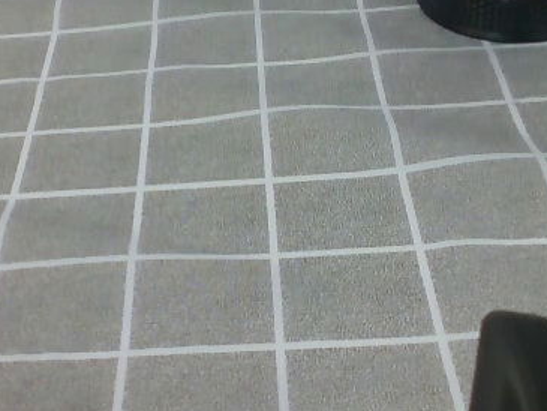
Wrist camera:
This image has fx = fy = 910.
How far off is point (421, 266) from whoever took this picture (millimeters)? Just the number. 284
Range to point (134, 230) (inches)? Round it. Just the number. 12
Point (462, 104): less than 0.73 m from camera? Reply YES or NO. YES.
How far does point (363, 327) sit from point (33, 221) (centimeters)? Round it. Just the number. 13
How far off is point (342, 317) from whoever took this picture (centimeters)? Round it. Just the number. 27
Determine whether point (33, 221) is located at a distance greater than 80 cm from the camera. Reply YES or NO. NO.
